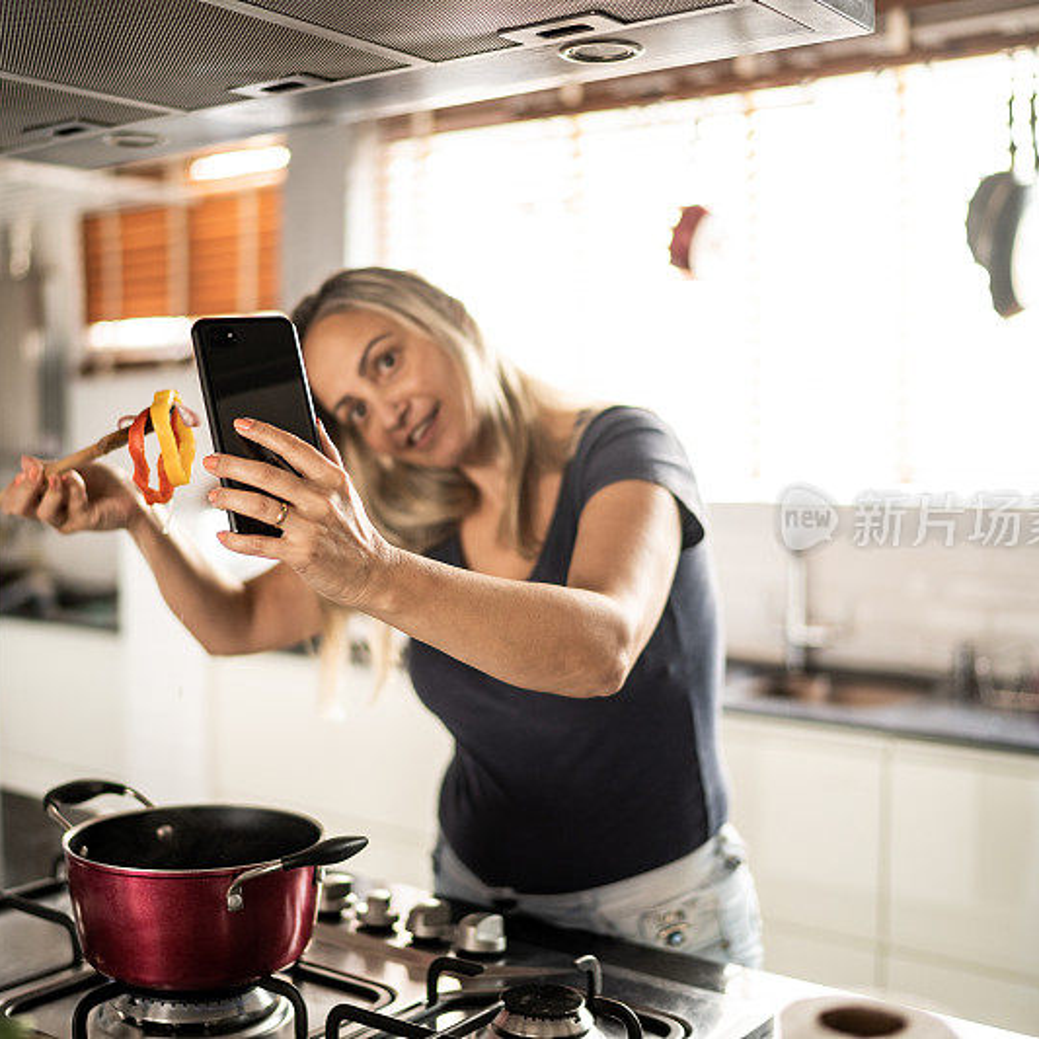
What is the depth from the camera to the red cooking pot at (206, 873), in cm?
92.0
